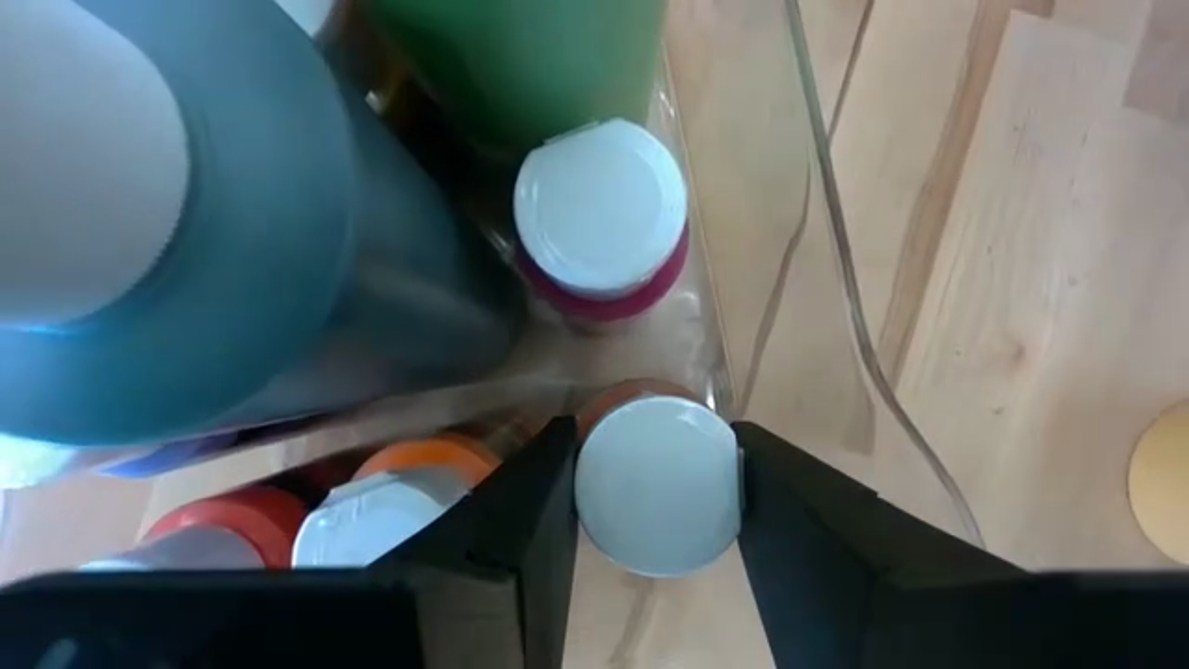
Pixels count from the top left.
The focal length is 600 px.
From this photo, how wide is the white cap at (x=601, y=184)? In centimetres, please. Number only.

2.6

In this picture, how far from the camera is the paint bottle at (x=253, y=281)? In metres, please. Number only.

0.056

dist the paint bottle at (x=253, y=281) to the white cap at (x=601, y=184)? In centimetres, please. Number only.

5.1

